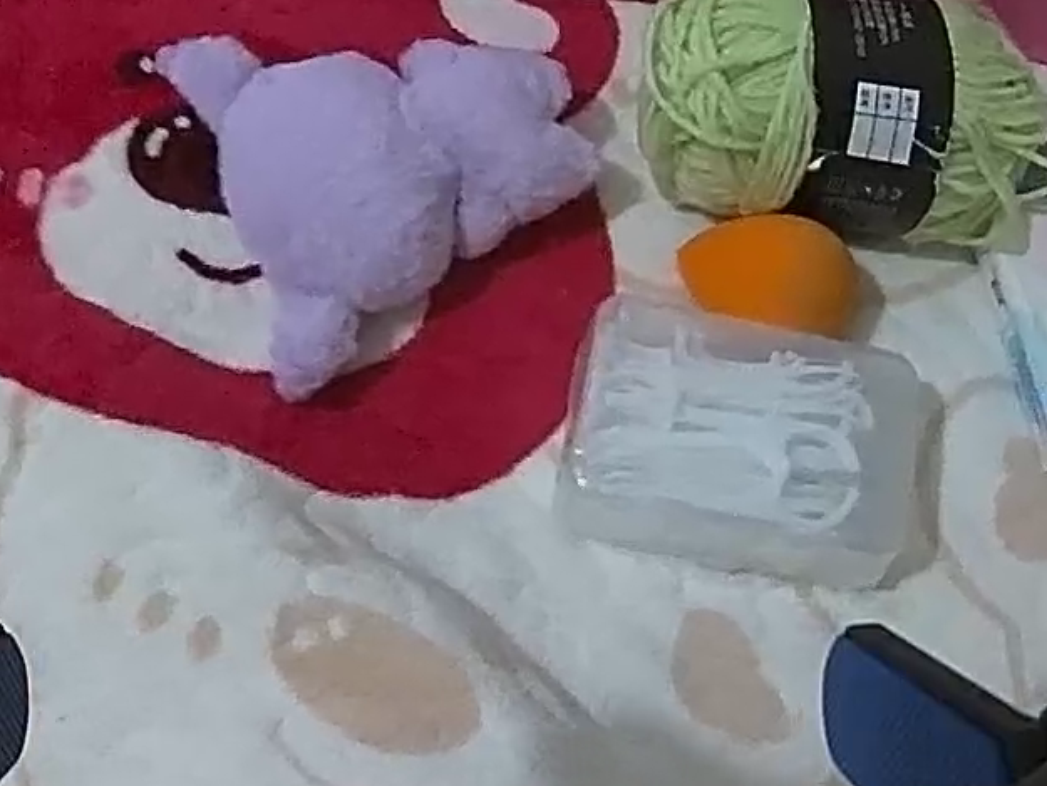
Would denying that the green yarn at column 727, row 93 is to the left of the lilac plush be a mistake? no
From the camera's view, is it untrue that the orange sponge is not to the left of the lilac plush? no
